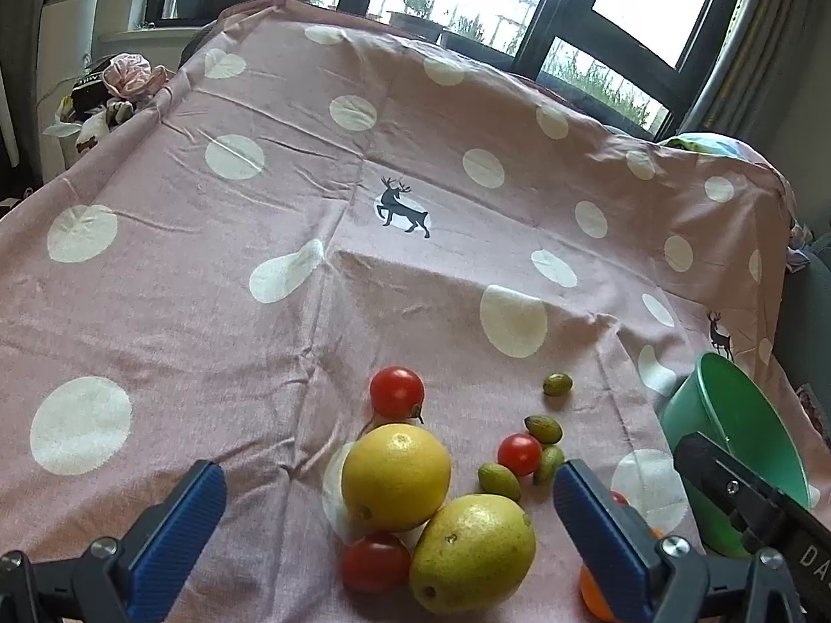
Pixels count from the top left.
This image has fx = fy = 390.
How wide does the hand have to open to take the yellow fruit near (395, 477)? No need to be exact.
Best guess: 5 centimetres.

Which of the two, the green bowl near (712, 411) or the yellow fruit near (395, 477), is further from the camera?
It would be the green bowl.

